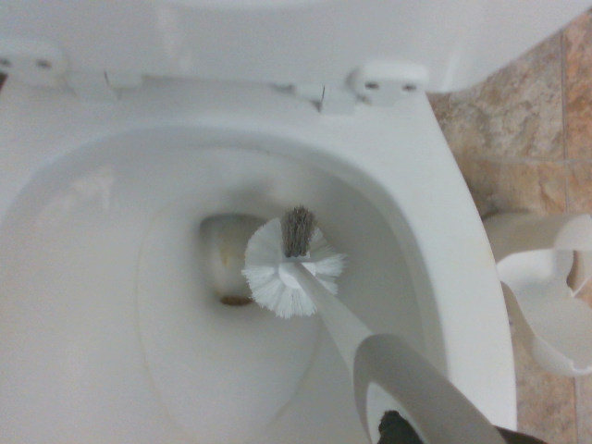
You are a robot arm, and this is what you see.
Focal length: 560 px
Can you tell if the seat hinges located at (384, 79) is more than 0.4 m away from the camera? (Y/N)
N

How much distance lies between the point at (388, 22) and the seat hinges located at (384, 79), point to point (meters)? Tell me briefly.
Estimated: 0.040 m.

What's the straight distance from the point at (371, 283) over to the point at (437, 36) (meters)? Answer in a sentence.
The distance is about 0.211 m.

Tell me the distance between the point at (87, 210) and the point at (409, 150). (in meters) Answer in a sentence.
They're about 0.232 m apart.

